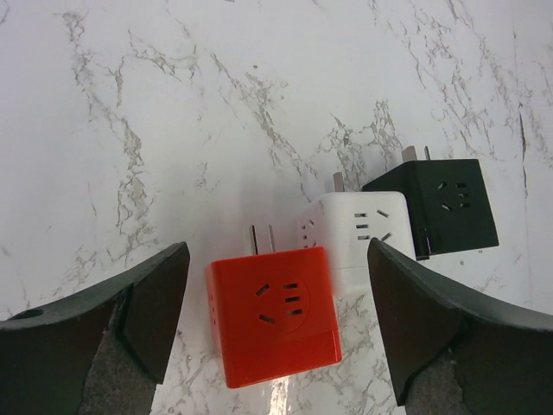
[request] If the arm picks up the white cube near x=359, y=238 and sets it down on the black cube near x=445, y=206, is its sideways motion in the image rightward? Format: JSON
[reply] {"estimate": "yes"}
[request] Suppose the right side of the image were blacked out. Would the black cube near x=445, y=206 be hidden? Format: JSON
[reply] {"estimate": "yes"}
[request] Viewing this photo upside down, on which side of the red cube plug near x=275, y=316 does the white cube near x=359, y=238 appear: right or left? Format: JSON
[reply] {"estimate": "left"}
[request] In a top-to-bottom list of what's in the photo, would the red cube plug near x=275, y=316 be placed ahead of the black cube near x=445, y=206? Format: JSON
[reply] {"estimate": "no"}
